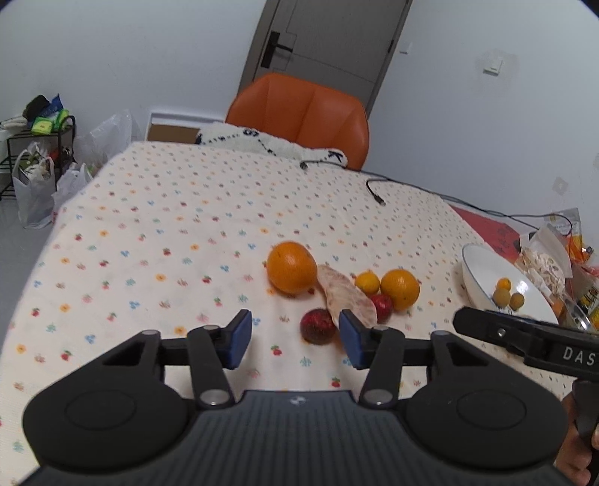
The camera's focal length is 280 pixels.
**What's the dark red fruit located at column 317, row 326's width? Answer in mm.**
25 millimetres

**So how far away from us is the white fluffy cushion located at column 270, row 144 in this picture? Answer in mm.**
802 millimetres

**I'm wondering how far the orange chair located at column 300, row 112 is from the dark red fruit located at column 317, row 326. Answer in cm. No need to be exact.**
86 centimetres

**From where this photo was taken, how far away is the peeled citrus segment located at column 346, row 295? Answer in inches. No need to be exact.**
8 inches

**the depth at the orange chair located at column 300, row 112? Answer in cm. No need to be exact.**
87 centimetres

